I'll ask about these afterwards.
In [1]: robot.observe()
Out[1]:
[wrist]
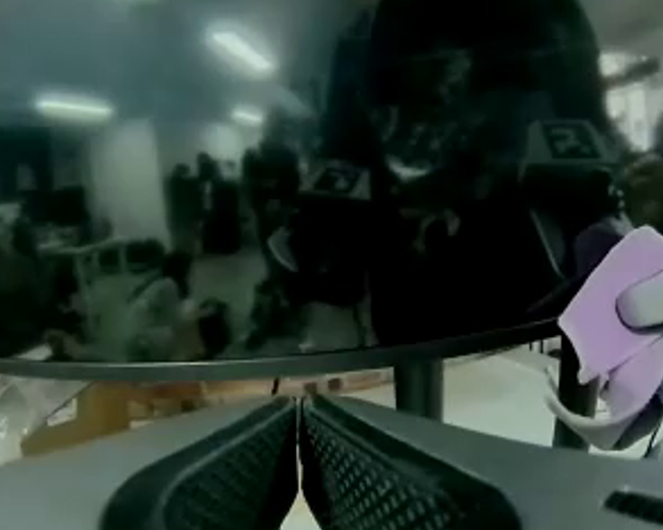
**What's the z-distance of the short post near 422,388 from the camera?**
roughly 34.7 centimeters

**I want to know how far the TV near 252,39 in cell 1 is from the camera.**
roughly 18.0 centimeters

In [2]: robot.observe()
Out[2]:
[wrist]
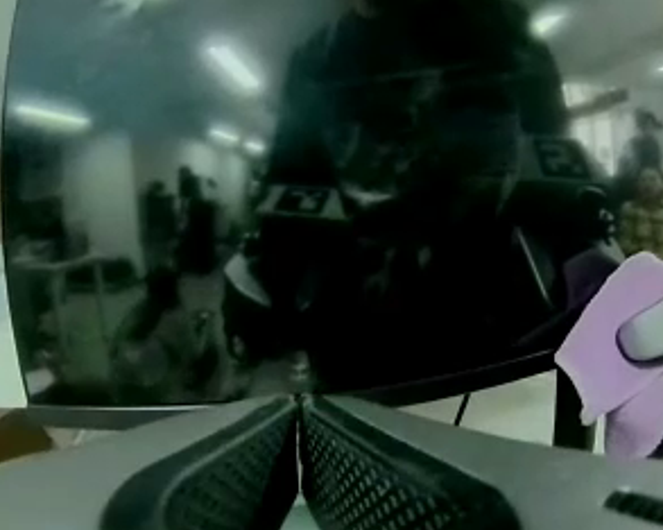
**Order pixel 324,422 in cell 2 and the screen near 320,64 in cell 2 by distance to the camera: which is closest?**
pixel 324,422 in cell 2

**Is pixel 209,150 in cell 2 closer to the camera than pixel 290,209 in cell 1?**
yes

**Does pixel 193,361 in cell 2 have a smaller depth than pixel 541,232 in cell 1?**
yes

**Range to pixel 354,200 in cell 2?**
roughly 16.1 centimeters

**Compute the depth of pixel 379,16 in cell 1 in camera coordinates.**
roughly 18.1 centimeters

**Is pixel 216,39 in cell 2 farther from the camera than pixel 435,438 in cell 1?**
yes

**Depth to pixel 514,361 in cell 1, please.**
roughly 114.1 centimeters

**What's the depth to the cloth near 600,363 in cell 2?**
roughly 16.0 centimeters

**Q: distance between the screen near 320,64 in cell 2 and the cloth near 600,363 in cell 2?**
roughly 21.3 centimeters

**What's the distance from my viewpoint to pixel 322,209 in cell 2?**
roughly 16.0 centimeters

